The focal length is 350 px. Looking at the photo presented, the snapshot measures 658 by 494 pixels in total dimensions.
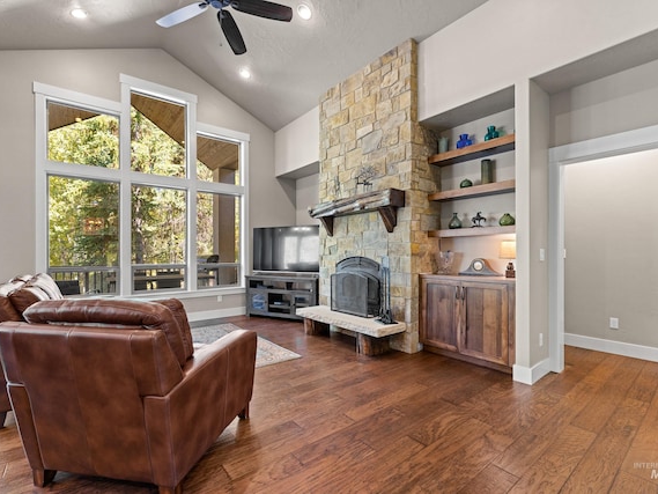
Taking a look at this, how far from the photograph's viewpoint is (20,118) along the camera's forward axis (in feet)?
14.8

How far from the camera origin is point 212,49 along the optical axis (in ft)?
17.3

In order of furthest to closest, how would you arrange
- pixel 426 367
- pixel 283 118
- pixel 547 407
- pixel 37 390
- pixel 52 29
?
pixel 283 118 → pixel 52 29 → pixel 426 367 → pixel 547 407 → pixel 37 390

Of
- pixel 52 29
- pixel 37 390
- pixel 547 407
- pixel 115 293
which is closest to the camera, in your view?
pixel 37 390

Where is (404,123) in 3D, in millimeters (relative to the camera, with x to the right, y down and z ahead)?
(897, -1480, 4138)

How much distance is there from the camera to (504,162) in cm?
383

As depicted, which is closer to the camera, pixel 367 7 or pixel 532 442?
pixel 532 442

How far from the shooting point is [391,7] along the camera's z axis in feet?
12.3

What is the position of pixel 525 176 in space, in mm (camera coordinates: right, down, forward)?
(1830, -657, 3229)

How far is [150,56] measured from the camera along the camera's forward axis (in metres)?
5.57

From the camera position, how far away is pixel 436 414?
257 centimetres

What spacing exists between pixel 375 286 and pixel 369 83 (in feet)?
8.77

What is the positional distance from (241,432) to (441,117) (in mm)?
3766

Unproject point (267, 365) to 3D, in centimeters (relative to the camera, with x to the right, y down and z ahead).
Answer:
(-65, 125, 366)

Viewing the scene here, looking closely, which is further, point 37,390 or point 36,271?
point 36,271

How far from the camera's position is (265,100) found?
618cm

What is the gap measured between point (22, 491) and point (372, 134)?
14.6ft

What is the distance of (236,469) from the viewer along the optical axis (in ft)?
6.35

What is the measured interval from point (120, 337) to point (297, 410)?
159 centimetres

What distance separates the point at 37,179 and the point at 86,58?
1910 mm

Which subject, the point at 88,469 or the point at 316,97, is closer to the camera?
the point at 88,469

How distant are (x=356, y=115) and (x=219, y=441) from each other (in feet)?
13.6

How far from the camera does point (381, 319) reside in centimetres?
410
